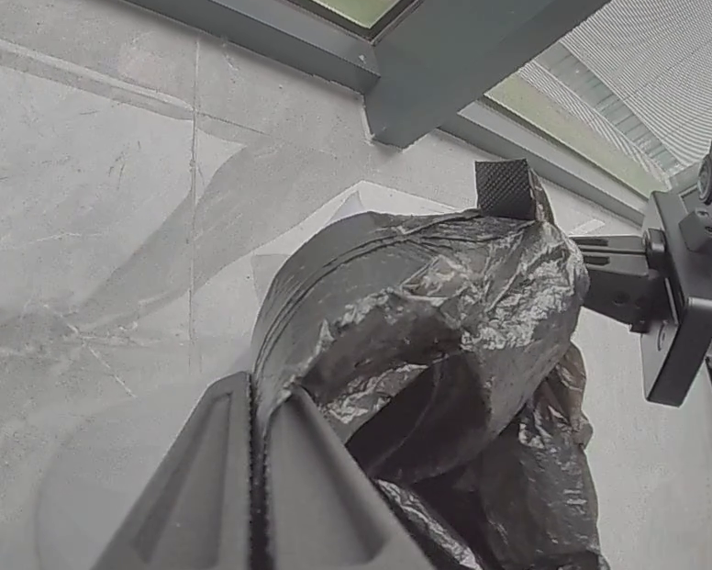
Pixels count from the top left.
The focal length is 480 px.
Guess how far the spot at pixel x=161, y=196 is from the lens.
=> Roughly 37.8 cm.
How far off is the spot at pixel x=161, y=196 from the spot at pixel x=243, y=68?
=> About 20.9 cm, straight-line.
Is the spot at pixel x=38, y=474 further back in the scene than the spot at pixel x=610, y=220?
=> nope
What's the distance to the spot at pixel x=385, y=46 from the camera position?
=> 59.0 cm from the camera.
Could you check which is nearer to the camera, the spot at pixel x=58, y=494 or the spot at pixel x=243, y=68?
=> The nearer one is the spot at pixel x=58, y=494.
The spot at pixel x=461, y=150 is how far from the camera?
=> It's 77.3 cm away.
What distance separates the spot at pixel x=385, y=46 from the spot at pixel x=38, y=474?
=> About 60.6 cm.
